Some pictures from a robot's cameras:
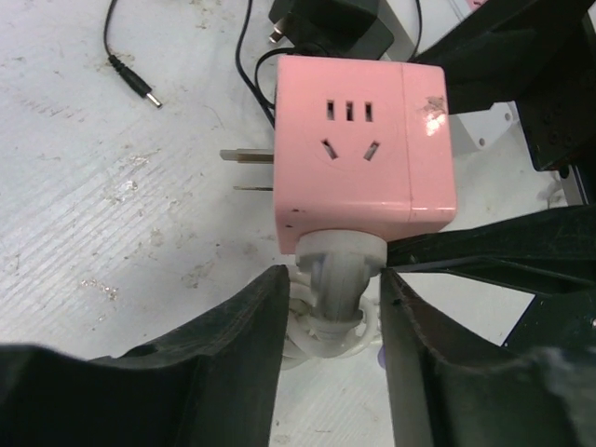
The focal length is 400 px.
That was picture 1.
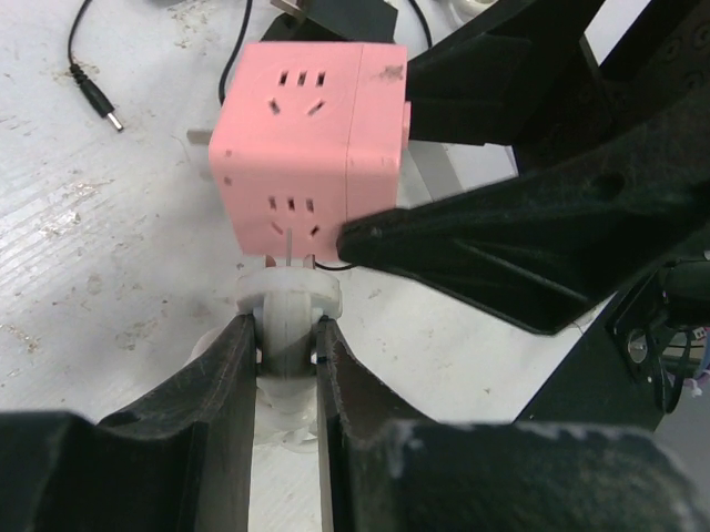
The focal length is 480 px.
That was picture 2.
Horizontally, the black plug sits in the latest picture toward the left.
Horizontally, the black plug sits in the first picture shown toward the left.
